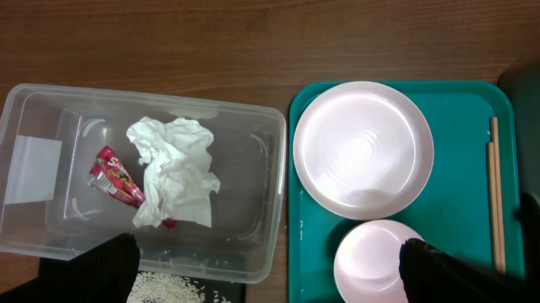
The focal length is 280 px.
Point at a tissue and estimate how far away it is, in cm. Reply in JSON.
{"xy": [171, 143], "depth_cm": 34.8}
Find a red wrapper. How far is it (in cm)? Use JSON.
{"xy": [111, 180], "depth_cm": 35.2}
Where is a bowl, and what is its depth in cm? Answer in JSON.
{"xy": [363, 143], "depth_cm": 38.5}
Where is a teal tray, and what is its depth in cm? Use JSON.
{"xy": [447, 214], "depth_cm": 37.3}
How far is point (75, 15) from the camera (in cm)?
42.6
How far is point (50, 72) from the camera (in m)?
0.42
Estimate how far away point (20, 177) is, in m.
0.32
